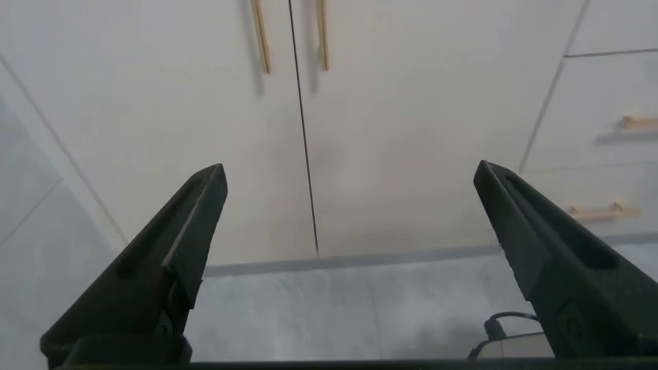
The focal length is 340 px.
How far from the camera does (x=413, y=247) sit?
802mm

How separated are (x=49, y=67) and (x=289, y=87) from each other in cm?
32.9

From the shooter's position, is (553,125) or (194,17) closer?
(194,17)

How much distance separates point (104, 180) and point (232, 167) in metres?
0.228

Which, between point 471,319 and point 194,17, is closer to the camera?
point 194,17

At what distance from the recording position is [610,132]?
2.038 ft

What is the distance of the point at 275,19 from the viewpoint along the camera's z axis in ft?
1.438

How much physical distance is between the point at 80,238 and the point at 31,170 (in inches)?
6.05

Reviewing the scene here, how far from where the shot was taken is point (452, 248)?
817 mm

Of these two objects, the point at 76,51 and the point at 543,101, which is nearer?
the point at 76,51

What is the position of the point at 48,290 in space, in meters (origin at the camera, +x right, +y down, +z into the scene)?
(-0.444, 0.162, 0.514)

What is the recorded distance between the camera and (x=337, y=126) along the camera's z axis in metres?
0.555

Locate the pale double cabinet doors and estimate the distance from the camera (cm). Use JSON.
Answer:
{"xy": [411, 123], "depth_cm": 56.4}

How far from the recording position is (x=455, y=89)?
53.0 centimetres

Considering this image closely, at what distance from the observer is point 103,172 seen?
0.565 m

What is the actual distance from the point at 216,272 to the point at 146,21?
2.050 ft

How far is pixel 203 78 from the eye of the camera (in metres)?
0.479

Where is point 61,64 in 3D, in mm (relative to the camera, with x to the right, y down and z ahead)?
(-367, -170, 445)
